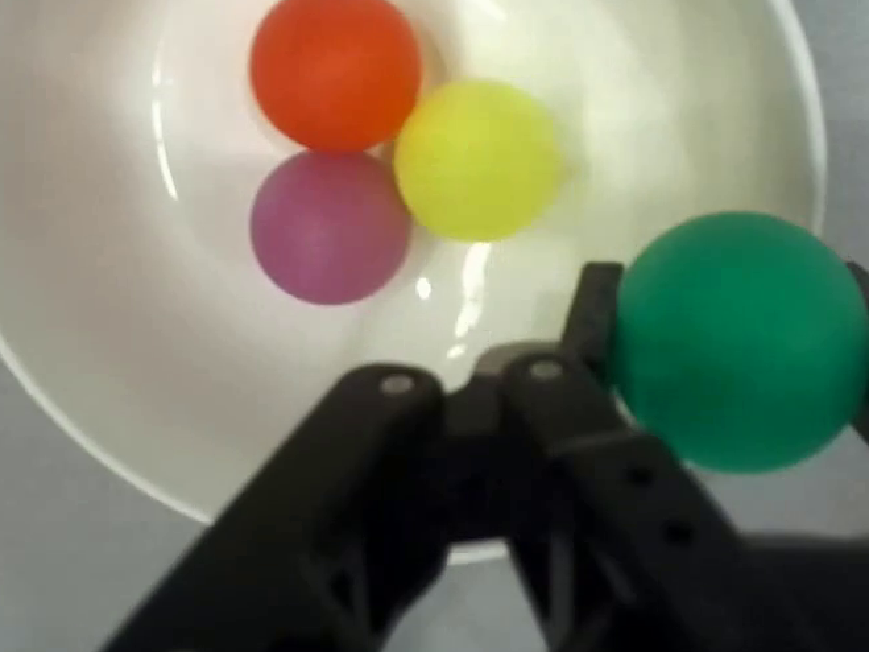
from the camera's view, the yellow ball seen at (475, 163) is, relative to the purple ball seen at (329, 215), on the right.
If the purple ball seen at (329, 215) were picked up and set down at the green ball seen at (739, 370), it would have traveled across the image to the right.
Moving the green ball seen at (739, 370) over to the red-orange ball seen at (335, 50) requires a horizontal shift in the frame to the left.
the on-screen vertical direction for getting the green ball seen at (739, 370) to the red-orange ball seen at (335, 50) is up
